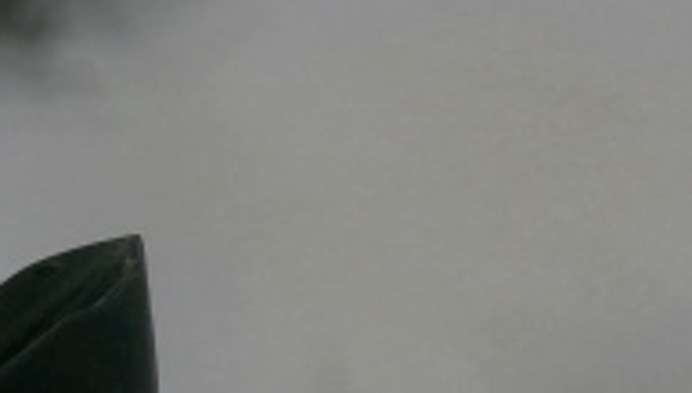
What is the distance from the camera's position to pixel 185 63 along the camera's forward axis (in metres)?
0.319

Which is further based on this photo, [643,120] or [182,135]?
[182,135]

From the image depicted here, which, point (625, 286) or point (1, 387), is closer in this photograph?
point (1, 387)

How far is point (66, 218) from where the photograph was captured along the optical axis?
253 mm

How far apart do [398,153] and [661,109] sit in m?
0.082

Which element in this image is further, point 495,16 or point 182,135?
point 495,16

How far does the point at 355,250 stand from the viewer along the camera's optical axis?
0.211 m

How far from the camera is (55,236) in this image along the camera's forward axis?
0.814ft

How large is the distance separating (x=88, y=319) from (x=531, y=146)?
173 millimetres

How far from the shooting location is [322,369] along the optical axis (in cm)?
18.3

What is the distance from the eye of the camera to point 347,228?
0.719ft

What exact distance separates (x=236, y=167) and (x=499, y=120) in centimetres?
8.4

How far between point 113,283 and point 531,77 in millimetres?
200

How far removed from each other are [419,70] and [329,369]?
13.1cm

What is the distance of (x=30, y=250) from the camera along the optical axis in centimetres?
24.4

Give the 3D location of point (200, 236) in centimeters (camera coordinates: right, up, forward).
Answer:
(-4.1, -1.2, 23.2)

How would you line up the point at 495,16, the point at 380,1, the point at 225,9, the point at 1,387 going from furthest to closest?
1. the point at 225,9
2. the point at 380,1
3. the point at 495,16
4. the point at 1,387

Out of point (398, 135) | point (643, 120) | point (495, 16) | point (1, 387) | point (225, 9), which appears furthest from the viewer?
point (225, 9)

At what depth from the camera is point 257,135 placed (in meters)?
0.266

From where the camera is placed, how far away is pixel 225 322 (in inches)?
7.95

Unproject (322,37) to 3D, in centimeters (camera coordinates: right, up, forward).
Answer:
(-0.8, 6.2, 31.2)

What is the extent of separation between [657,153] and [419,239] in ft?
0.239

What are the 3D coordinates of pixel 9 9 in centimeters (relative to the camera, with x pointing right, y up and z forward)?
(-15.9, 9.0, 40.3)
